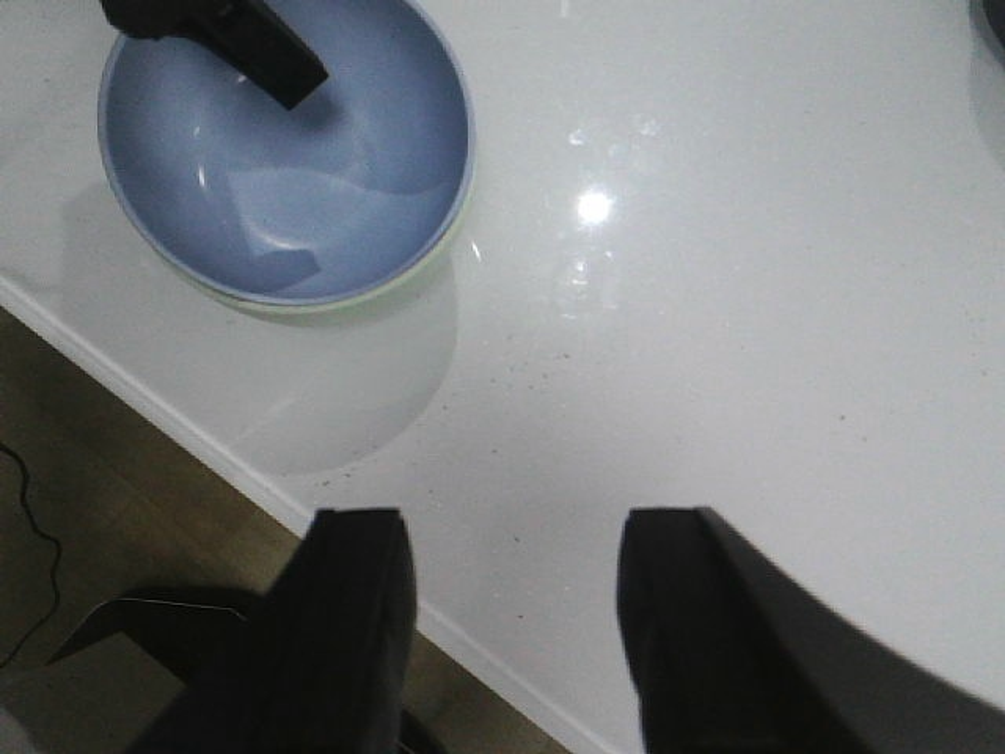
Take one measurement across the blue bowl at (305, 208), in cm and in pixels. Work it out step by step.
Real span ≈ 13.6 cm
Opposite edges: (102, 153), (471, 153)
Apparent span = 471 − 102 = 369 px
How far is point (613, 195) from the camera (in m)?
0.366
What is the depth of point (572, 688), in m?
0.294
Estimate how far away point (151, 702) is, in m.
0.749
